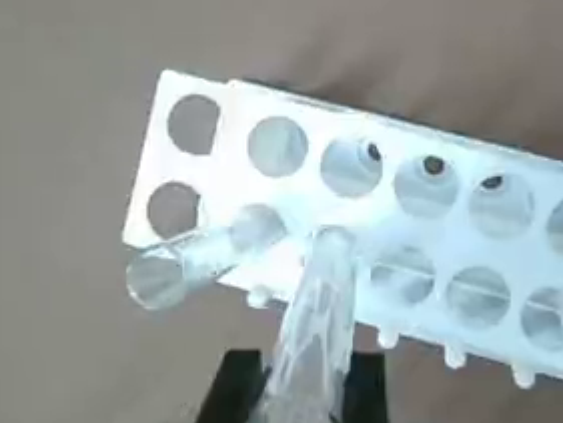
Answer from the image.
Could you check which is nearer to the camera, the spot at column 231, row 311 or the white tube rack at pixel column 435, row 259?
The white tube rack at pixel column 435, row 259 is the nearer one.
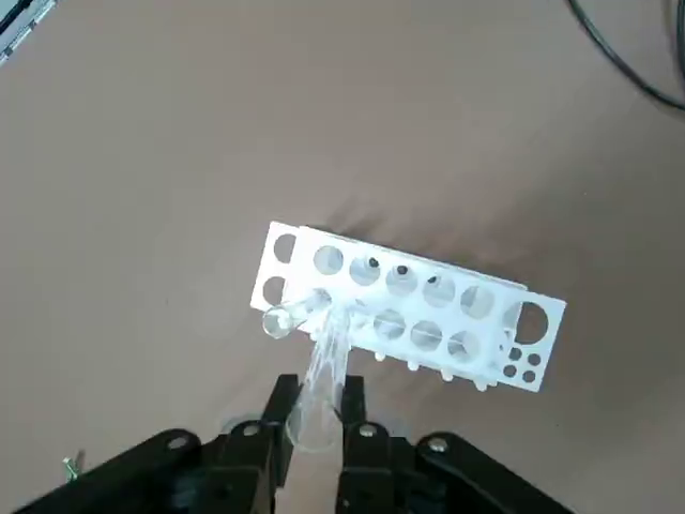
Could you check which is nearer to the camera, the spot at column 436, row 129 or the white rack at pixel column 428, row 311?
The white rack at pixel column 428, row 311 is the nearer one.
